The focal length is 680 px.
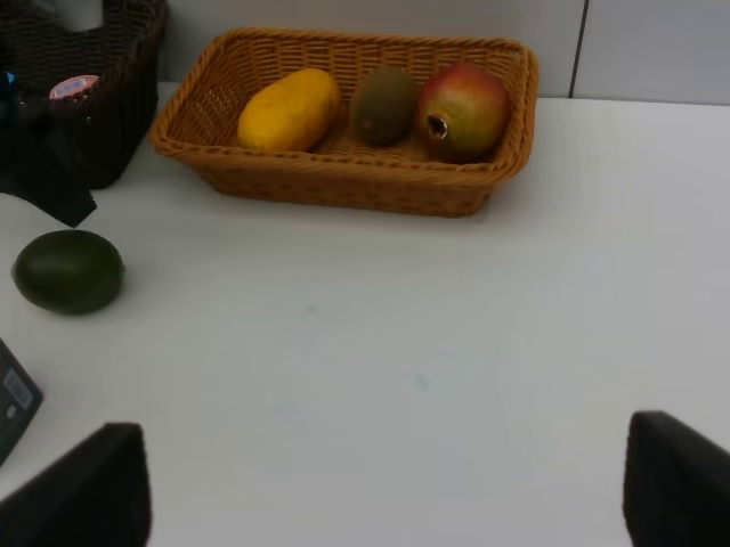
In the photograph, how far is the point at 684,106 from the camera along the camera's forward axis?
0.63 metres

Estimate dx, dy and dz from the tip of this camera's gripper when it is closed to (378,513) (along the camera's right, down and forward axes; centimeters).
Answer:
(0.4, 10.3, 27.1)

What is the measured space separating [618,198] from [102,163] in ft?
1.42

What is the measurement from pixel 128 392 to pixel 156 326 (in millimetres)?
57

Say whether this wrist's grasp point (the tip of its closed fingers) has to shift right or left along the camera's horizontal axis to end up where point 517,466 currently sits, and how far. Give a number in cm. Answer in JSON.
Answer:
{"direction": "right", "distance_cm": 8.6}

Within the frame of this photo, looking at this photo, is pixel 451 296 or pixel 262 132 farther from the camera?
pixel 262 132

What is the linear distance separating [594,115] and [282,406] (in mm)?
401

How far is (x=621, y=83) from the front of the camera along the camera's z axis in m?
0.66

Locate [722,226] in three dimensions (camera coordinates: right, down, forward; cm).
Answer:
(27.2, -3.9, 52.5)

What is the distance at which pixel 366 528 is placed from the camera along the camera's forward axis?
38.5 centimetres

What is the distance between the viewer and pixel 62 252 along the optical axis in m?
0.49

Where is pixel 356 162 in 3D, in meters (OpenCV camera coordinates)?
(-0.004, -0.087, 0.516)

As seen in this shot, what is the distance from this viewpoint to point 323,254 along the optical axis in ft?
1.77

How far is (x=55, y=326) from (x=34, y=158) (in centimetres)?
16.0

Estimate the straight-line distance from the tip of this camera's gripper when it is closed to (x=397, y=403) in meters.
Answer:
0.32

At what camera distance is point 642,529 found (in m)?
0.11

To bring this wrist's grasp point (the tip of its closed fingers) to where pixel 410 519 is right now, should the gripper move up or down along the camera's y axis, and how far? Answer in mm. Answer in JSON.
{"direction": "down", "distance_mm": 104}

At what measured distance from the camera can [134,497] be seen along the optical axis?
115 mm

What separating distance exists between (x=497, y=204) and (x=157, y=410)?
30.6 centimetres

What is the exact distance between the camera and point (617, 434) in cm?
41.3

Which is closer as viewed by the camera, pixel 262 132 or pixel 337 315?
pixel 337 315

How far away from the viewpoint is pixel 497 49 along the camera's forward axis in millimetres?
620

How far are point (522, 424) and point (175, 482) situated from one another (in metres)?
0.21

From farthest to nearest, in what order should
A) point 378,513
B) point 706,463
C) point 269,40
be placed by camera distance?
1. point 269,40
2. point 378,513
3. point 706,463

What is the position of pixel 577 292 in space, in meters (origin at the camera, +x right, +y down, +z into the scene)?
(0.154, 0.010, 0.492)

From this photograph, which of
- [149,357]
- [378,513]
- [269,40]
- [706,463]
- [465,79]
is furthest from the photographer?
[269,40]

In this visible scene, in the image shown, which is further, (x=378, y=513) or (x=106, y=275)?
(x=106, y=275)
